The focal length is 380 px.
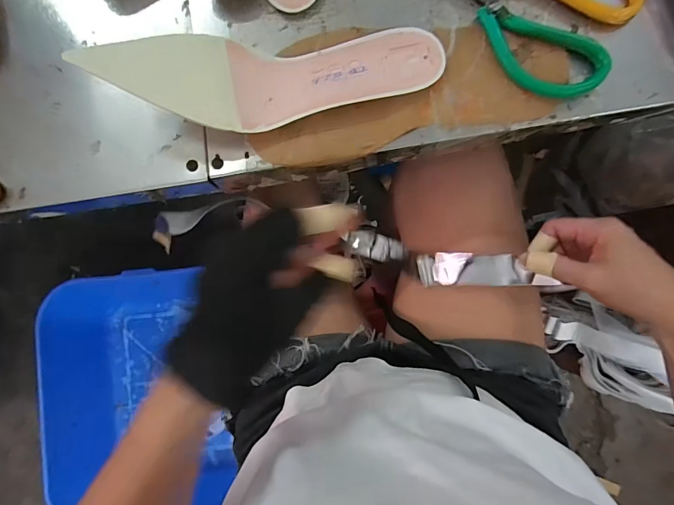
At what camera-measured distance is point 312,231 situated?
22.9 centimetres

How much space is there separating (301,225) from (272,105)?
5.38 inches

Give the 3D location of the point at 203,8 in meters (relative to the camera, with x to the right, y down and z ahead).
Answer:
(-0.117, -0.212, 0.330)

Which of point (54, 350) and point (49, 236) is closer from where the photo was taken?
point (54, 350)

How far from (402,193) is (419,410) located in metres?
0.26

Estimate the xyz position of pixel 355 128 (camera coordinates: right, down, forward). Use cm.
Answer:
(1.5, -10.1, 31.2)

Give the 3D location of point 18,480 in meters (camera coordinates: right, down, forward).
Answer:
(-0.935, 0.670, 1.089)

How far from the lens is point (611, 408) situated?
98.7 centimetres

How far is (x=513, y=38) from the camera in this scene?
30.4 cm

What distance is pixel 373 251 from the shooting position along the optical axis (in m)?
0.50

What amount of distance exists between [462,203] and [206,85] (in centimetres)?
27.5

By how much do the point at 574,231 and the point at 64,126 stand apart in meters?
0.46

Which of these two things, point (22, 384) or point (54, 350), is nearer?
point (54, 350)

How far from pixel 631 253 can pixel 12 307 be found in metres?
1.42

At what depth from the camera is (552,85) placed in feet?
1.00

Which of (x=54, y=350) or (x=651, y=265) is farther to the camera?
(x=54, y=350)

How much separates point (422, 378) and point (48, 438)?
0.98 metres

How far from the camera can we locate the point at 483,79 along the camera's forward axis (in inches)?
11.99

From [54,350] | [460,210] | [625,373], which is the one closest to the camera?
[460,210]

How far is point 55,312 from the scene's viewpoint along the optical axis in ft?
2.91

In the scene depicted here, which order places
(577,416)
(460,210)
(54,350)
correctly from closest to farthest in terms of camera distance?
(460,210) → (54,350) → (577,416)

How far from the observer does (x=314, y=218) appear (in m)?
0.23

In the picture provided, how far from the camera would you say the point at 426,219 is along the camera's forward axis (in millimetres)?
436
